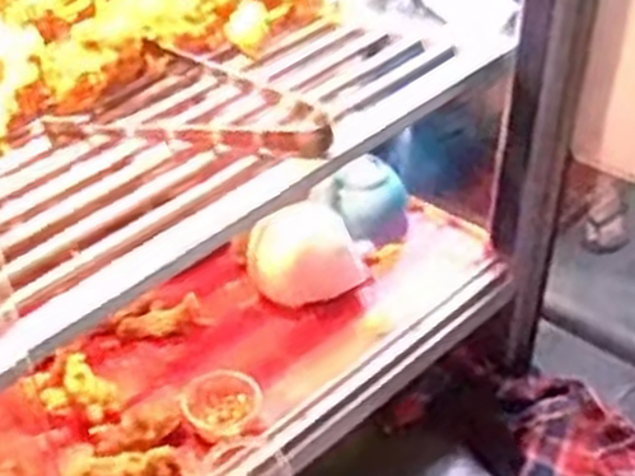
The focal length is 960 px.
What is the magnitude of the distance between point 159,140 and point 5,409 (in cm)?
21.3

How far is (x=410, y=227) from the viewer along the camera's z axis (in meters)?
0.823

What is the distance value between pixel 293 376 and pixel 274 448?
15.0cm

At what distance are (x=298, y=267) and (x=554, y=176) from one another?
0.200m

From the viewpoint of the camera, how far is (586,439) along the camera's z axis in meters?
0.789

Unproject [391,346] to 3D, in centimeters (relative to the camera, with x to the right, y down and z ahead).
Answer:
(5.5, 8.2, 72.5)

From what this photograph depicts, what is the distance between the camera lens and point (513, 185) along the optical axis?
2.435ft

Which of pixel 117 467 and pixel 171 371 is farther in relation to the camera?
pixel 171 371

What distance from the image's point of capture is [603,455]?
30.80 inches

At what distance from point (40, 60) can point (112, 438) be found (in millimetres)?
278

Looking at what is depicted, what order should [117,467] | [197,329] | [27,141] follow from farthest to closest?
[197,329] → [27,141] → [117,467]

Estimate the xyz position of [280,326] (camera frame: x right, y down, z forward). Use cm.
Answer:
(-3.0, 7.0, 75.5)

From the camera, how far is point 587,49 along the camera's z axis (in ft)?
2.219

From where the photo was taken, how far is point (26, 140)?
661 millimetres

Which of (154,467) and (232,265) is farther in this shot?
(232,265)

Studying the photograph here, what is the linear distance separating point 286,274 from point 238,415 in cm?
12.5

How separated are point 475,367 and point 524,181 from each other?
171mm

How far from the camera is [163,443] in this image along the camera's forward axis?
0.624m

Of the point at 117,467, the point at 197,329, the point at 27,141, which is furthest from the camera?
the point at 197,329

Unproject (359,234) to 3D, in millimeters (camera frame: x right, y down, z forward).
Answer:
(33, -2, 788)

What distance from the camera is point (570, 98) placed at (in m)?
0.695

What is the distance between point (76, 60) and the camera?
677mm

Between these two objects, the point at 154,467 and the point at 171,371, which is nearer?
the point at 154,467
